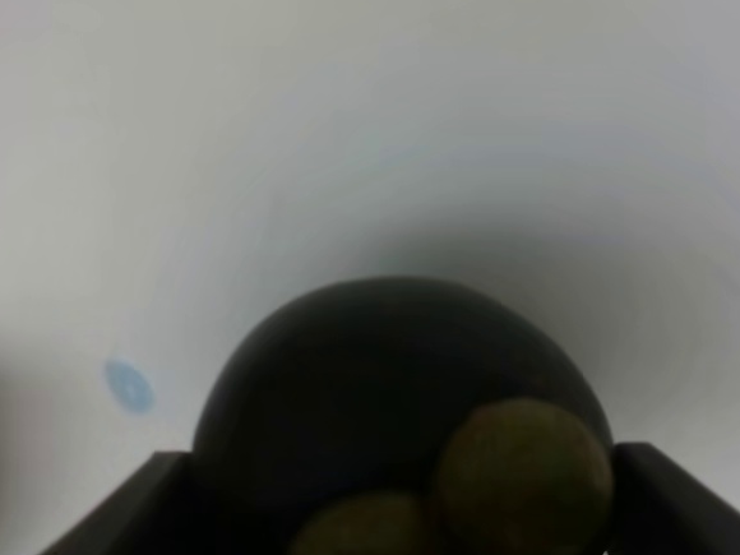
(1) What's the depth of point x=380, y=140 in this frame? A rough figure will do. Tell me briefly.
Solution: Roughly 15 centimeters.
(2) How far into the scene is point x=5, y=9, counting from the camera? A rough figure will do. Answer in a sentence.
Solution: That's 15 centimeters.
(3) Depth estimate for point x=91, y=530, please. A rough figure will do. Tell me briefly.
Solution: 9 centimeters, roughly.
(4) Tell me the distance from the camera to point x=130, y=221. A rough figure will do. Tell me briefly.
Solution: 16 centimeters from the camera.
